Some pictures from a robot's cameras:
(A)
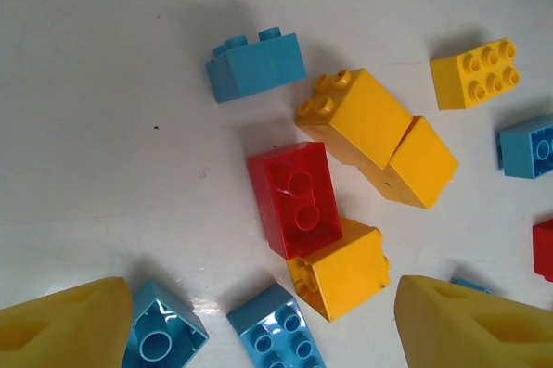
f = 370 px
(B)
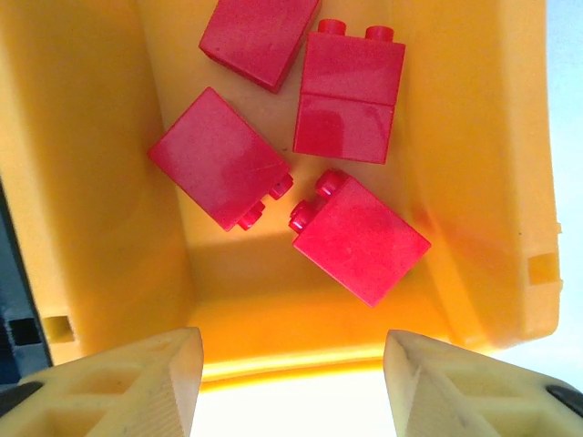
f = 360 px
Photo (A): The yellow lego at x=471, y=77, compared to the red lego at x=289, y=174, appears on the right side in the image.
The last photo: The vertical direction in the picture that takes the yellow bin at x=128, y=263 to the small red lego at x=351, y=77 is up.
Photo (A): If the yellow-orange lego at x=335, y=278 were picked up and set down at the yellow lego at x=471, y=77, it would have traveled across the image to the right.
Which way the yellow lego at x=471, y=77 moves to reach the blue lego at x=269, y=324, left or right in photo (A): left.
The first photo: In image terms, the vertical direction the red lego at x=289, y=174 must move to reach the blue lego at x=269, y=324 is down.
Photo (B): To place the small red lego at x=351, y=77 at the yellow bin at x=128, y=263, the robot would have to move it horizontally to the left in the image.
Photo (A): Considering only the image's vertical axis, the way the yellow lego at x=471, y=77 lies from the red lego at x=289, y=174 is up.
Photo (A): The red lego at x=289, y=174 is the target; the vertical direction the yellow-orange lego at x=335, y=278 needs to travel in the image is up.
